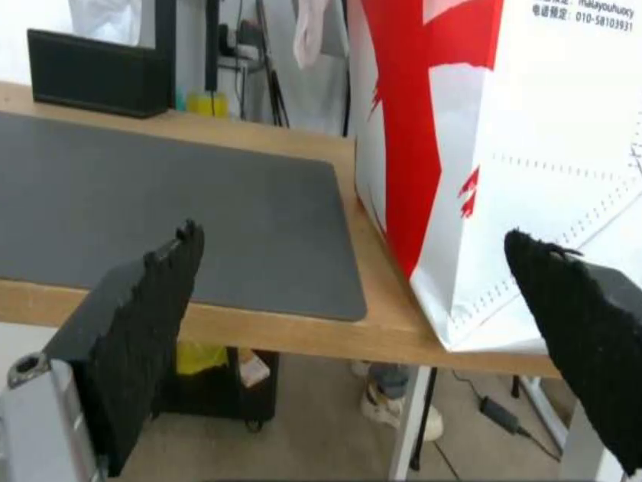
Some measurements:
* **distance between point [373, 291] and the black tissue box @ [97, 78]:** 637 millimeters
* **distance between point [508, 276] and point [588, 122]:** 79 millimeters
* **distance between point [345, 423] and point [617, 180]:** 1300 millimeters
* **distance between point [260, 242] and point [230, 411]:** 1049 millimeters
